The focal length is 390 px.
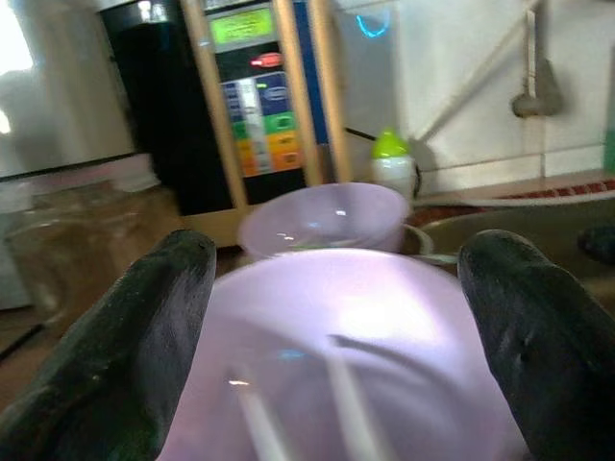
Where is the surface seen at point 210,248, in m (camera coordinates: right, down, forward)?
(-0.025, 0.004, 0.097)

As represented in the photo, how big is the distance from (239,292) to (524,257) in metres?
0.162

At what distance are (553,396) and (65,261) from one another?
1.148 feet

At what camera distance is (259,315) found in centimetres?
21.9

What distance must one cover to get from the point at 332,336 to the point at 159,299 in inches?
6.73

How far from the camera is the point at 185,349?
0.081 meters

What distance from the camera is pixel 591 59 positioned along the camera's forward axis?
52.3cm

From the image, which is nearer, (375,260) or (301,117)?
(375,260)

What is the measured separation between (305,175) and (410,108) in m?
0.227

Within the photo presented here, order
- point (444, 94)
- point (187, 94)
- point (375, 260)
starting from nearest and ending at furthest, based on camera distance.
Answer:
point (375, 260) < point (187, 94) < point (444, 94)

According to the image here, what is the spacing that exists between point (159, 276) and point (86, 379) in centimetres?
2.2

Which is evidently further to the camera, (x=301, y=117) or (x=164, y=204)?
(x=301, y=117)

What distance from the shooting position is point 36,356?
1.097ft

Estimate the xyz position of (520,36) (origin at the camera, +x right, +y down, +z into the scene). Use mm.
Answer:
(277, -257, 507)

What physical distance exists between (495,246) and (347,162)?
0.357m

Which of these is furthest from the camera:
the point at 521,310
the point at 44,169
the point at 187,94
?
the point at 187,94

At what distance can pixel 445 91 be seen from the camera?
0.543 meters

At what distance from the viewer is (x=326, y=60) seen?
395 mm

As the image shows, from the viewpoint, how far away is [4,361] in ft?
1.108

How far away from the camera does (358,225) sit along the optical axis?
0.381 meters

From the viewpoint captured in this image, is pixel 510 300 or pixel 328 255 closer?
pixel 510 300

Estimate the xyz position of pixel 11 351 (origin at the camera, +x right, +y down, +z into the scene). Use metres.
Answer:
(-0.270, 0.109, 0.349)

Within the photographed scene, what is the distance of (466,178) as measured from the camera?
575 millimetres
